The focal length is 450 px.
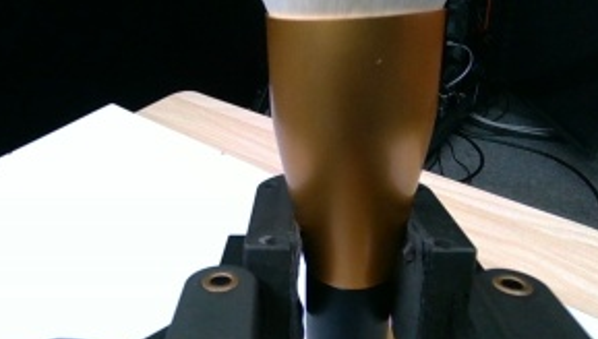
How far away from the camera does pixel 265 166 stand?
1.376 ft

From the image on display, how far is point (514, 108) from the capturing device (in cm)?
161.9

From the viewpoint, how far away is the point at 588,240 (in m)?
0.31

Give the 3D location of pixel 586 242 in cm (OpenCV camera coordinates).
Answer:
(19.7, 5.0, 30.6)

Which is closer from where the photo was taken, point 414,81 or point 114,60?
point 414,81

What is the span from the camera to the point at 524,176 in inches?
54.83

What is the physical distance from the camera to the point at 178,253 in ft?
1.03

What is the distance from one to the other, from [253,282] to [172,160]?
0.36 metres

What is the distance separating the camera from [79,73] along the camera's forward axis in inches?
33.99

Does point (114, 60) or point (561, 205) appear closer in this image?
point (114, 60)

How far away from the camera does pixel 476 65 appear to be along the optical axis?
1511 millimetres

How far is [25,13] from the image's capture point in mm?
768

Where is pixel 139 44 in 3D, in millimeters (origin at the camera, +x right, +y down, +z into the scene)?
(-336, -264, 949)

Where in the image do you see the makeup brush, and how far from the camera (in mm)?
(354,137), 69 mm

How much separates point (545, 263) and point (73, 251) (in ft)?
1.08

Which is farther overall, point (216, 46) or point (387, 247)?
point (216, 46)

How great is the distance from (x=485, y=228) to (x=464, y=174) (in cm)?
116.7

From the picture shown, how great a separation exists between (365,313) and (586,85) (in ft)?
4.32
